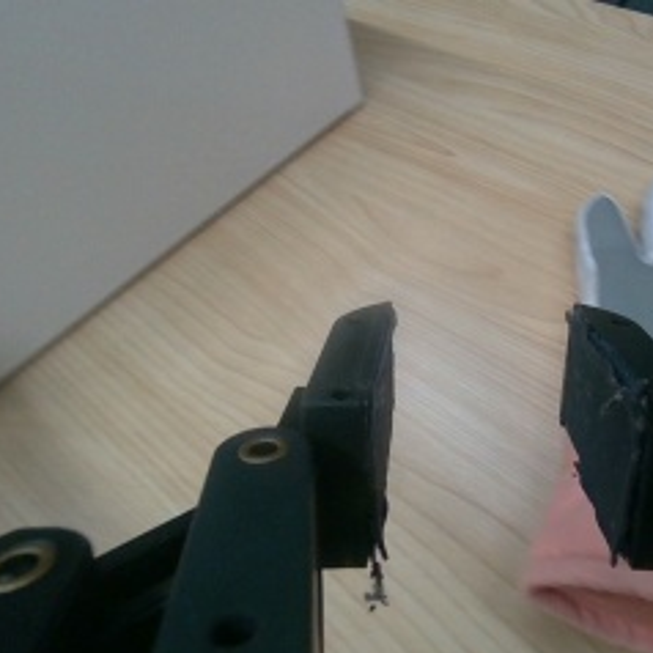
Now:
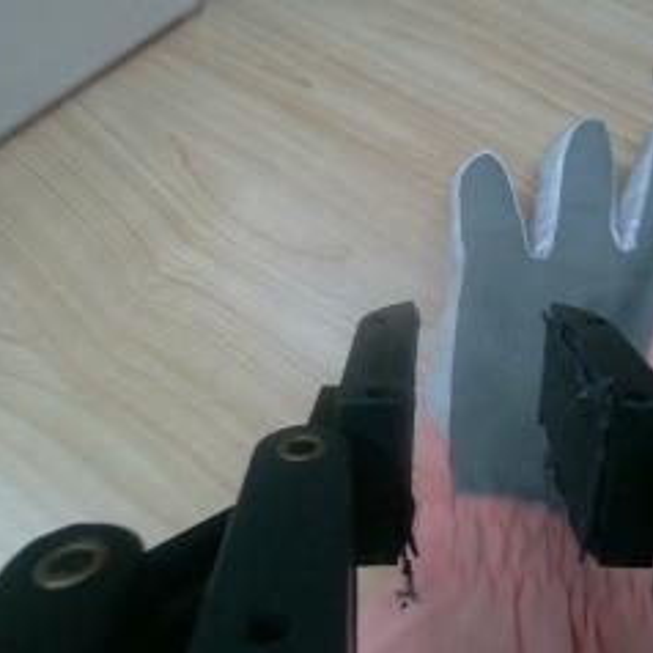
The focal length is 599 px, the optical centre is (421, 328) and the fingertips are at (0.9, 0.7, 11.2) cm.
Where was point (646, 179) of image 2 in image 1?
out of view
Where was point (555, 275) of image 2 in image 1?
out of view
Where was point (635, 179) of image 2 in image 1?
out of view
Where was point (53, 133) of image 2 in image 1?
[267, 197]
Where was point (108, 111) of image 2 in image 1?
[304, 180]
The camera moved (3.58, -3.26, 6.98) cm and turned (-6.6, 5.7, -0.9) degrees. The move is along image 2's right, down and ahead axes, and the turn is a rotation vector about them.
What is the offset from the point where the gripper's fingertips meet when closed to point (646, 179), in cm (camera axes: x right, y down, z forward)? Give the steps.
In image 1: out of view, so can't triangulate
Depth by eye ≈ 19.6 cm
Right of the camera = (x − centre x) × depth ÷ focal length = (646 − 421) × 19.6 ÷ 599 = 7.4 cm
Down from the camera = (y − centre y) × depth ÷ focal length = (179 − 328) × 19.6 ÷ 599 = -4.9 cm
Offset = (right, down, depth) − fingertips = (7.4, -4.9, 19.6) − (0.9, 0.7, 11.2) = (6.5, -5.6, 8.4) cm
Is that point where the fingertips would close? no
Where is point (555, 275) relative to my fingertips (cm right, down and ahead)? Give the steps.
In image 1: out of view, so can't triangulate
Depth by eye ≈ 17.4 cm
Right of the camera = (x − centre x) × depth ÷ focal length = (555 − 421) × 17.4 ÷ 599 = 3.9 cm
Down from the camera = (y − centre y) × depth ÷ focal length = (275 − 328) × 17.4 ÷ 599 = -1.5 cm
Offset = (right, down, depth) − fingertips = (3.9, -1.5, 17.4) − (0.9, 0.7, 11.2) = (3.0, -2.2, 6.2) cm
Is that point where the fingertips would close? no
